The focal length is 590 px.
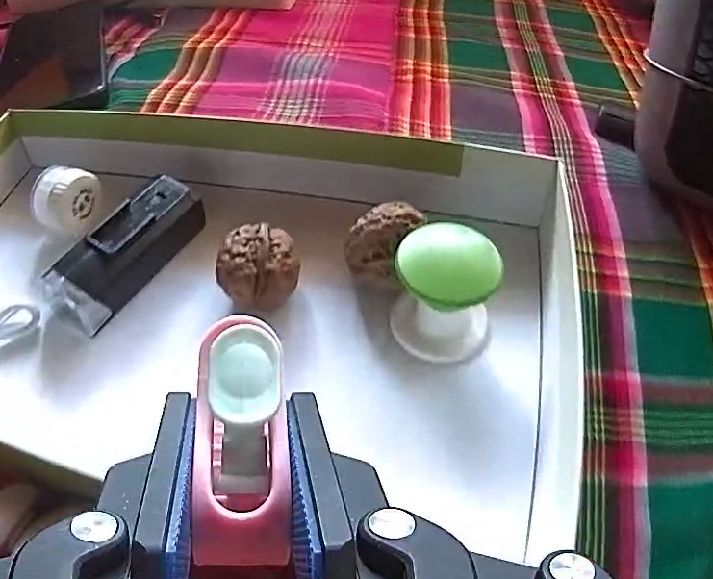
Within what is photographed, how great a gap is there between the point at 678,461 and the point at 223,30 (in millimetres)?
342

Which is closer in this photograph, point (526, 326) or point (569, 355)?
point (569, 355)

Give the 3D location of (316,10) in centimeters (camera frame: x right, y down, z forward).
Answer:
(-2.1, -18.9, 37.1)

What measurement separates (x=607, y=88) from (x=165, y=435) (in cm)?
31.7

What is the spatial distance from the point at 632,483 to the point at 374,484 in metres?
0.12

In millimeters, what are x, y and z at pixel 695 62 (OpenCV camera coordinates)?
(140, -85, 197)

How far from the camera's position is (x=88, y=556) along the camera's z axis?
2.67 inches

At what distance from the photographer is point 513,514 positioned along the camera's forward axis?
159 millimetres

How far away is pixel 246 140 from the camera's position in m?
0.23

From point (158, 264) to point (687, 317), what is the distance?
206 millimetres

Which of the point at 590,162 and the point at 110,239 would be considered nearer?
the point at 110,239

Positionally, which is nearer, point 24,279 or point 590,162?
point 24,279

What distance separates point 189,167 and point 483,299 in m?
0.14

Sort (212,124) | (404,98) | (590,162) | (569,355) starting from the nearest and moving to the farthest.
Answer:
1. (569,355)
2. (212,124)
3. (590,162)
4. (404,98)

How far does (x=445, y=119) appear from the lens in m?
0.28

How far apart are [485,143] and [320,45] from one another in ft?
0.42

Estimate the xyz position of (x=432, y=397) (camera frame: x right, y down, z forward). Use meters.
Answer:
(0.025, 0.034, 0.184)

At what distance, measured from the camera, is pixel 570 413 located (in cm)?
14.7

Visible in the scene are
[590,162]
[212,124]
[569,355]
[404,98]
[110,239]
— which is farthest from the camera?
[404,98]

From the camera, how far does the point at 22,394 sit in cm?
17.7

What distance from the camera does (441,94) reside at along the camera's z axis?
0.30 meters

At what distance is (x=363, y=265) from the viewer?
0.649 feet

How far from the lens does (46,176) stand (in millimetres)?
208
